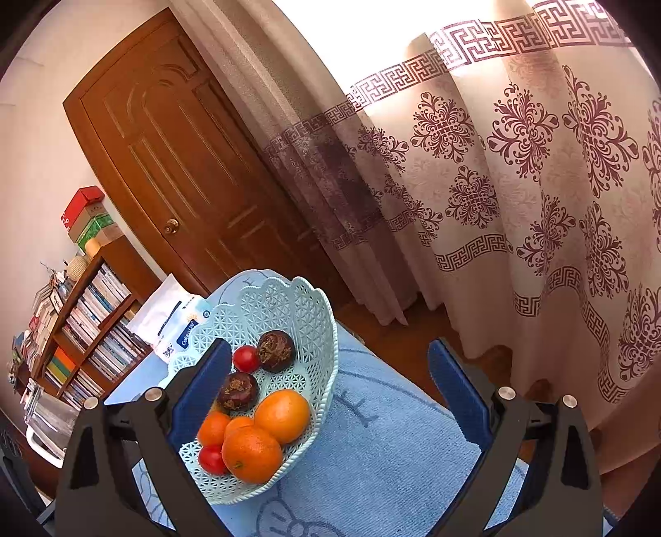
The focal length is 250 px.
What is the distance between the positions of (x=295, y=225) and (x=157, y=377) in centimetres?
98.4

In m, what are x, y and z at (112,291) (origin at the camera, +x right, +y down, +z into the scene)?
(-1.059, 0.104, 0.908)

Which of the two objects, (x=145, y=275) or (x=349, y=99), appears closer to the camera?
(x=349, y=99)

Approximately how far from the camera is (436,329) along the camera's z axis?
915 millimetres

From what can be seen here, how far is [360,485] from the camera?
11.1cm

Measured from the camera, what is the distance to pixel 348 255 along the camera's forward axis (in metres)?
0.920

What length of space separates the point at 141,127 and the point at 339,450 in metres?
1.402

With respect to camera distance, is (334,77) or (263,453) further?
(334,77)

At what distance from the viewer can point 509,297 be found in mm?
529

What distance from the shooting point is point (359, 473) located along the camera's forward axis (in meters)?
0.118

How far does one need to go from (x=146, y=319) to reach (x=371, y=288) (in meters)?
0.802

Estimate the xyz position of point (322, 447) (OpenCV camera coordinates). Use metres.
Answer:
(-0.004, 0.123, 0.146)

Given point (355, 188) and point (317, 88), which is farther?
point (355, 188)

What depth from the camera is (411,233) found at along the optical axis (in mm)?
818

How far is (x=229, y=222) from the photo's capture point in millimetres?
1143

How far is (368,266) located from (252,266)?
24.50 inches

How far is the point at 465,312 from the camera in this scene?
0.606 m

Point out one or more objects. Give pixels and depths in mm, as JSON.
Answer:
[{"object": "patterned curtain", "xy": [516, 186], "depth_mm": 230}]
